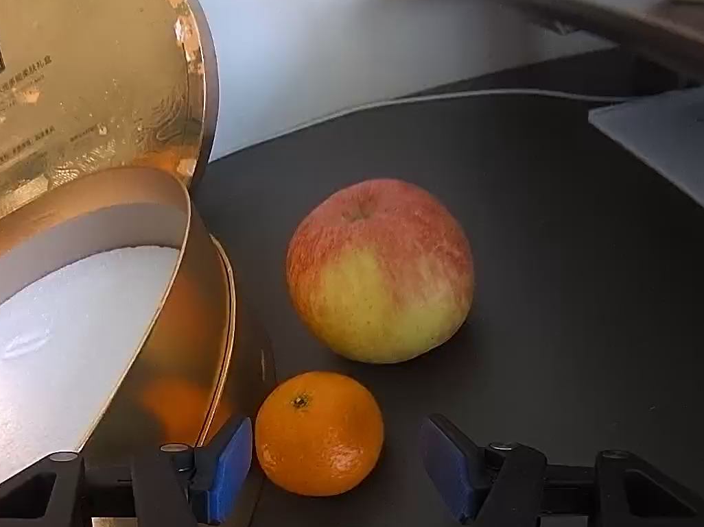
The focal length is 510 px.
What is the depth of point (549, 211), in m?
0.262
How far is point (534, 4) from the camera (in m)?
0.184
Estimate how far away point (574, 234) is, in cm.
24.2
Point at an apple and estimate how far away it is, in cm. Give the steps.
Location: (377, 264)
Edge pixels: (298, 313), (462, 231)
Size in pixels = √((462 − 298)² + (313 − 231)²) = 183 px
Physical size ≈ 7.2 cm
Depth = focal length × physical size ÷ size in pixels = 510 × 7.2 ÷ 183 = 20.1 cm
